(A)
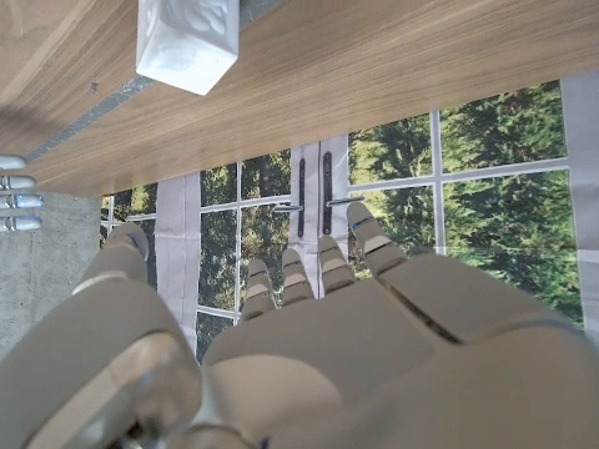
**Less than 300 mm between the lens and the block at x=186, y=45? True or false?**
true

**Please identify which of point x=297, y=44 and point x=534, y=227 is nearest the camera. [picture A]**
point x=297, y=44

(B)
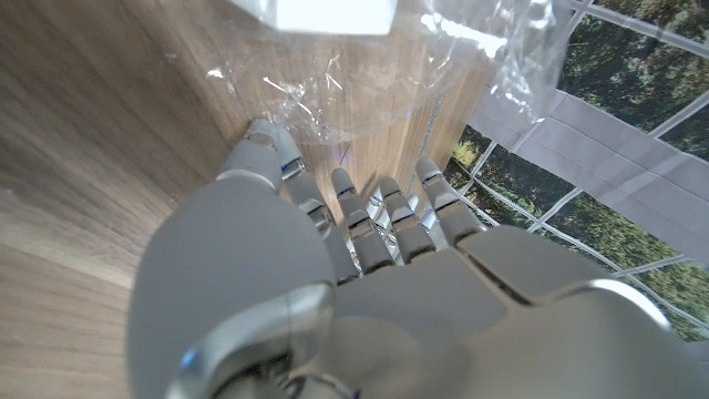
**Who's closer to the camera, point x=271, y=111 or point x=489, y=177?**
point x=271, y=111

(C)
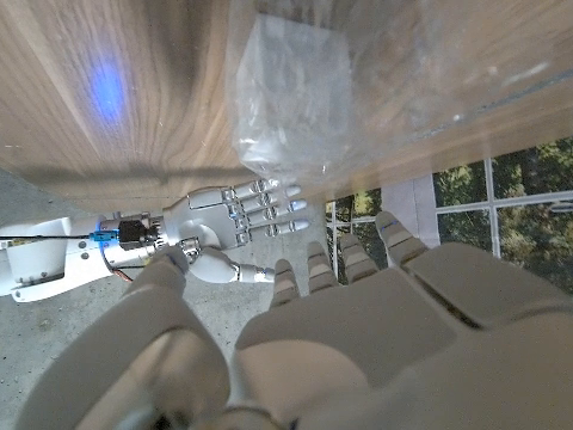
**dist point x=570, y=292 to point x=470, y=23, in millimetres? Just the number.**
465

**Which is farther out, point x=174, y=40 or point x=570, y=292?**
point x=570, y=292

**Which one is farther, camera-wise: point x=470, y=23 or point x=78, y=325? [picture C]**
point x=78, y=325

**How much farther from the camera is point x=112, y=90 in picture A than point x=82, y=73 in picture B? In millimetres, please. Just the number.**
215

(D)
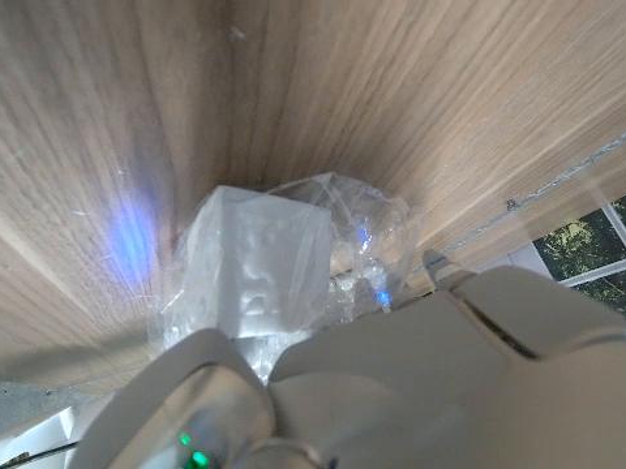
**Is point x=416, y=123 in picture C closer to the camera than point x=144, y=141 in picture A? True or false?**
true

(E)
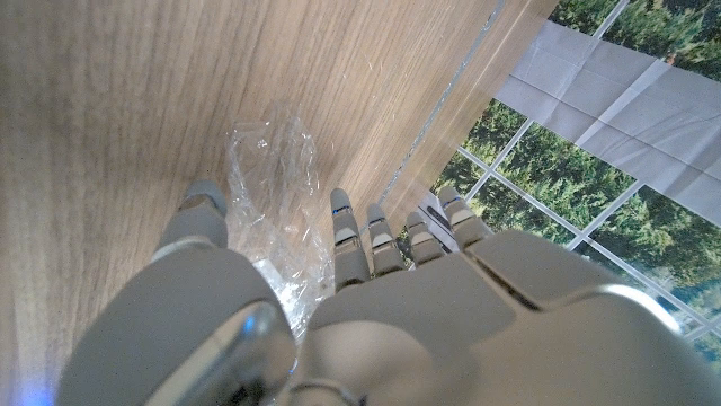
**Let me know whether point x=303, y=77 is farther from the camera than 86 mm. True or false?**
true

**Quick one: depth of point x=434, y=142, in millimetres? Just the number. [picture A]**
398

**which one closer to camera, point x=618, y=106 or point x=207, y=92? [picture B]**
point x=207, y=92

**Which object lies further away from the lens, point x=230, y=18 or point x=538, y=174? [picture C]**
point x=538, y=174

